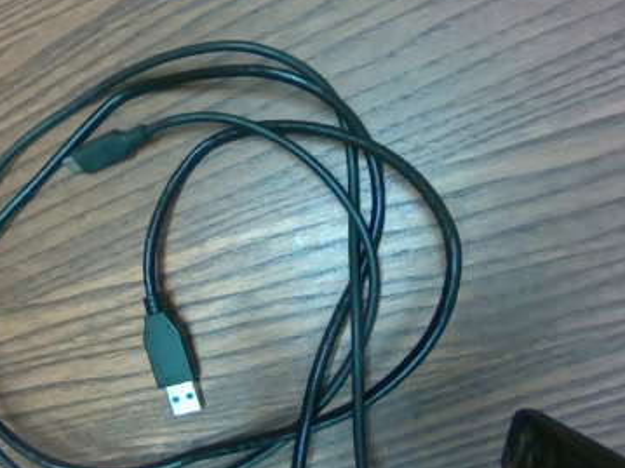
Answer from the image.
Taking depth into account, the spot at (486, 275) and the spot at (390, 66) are 85 mm apart.
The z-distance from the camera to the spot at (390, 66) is 220 mm.
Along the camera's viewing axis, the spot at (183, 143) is 228 mm out.
